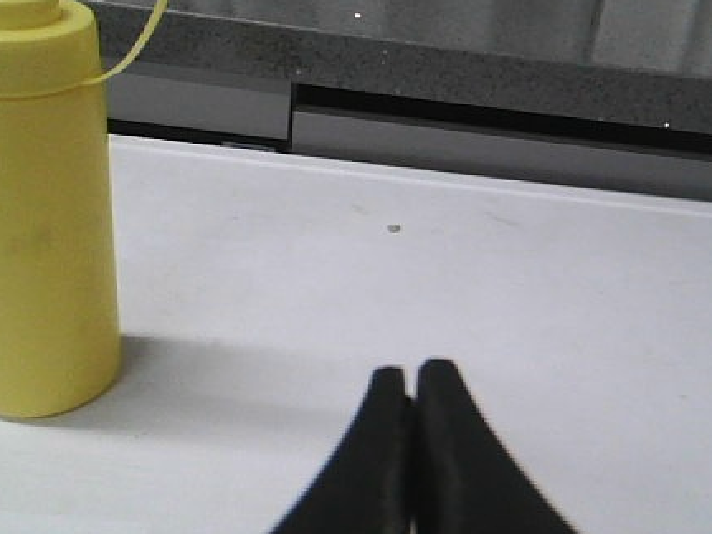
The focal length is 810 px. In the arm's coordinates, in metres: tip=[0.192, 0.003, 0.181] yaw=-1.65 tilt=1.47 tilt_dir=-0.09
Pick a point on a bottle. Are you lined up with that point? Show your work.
Bottle: pixel (20, 192)
Going straight down, the gripper lands: below the picture
Offset right in the picture ≈ -0.139 m
Offset up in the picture ≈ 0.171 m
Picture right, in the arm's axes = (cos(yaw), sin(yaw)) = (cos(-1.65), sin(-1.65)) = (-0.079, -0.997)
Picture up, in the arm's axes = (-sin(yaw), cos(yaw)) = (0.997, -0.079)
Move = offset right × picture right + offset up × picture up = -0.139 × (-0.079, -0.997) + 0.171 × (0.997, -0.079) = (0.181, 0.125) m
Target = tip + move = (0.192, 0.003) + (0.181, 0.125) = (0.373, 0.128) m
Distance to move = √(0.181² + 0.125²) = 0.220 m
Lined up (within 0.02 m)? 0.220 ≥ 0.02, so no
